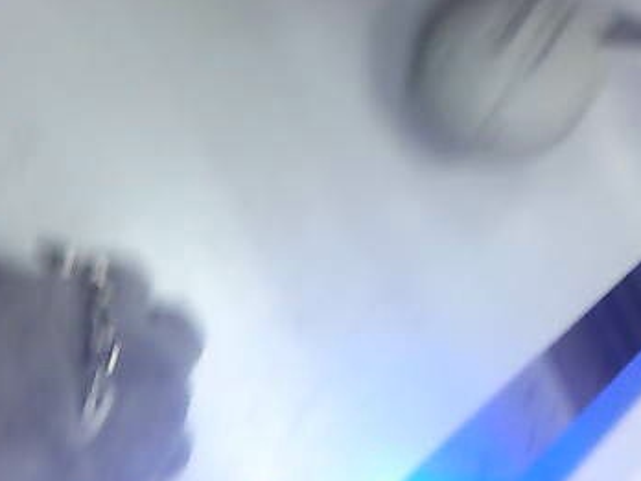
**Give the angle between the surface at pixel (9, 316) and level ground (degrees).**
56°.

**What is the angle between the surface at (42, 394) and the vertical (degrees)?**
56°.

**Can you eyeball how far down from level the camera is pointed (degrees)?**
58°.

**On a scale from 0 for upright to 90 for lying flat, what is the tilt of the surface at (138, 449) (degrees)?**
58°.

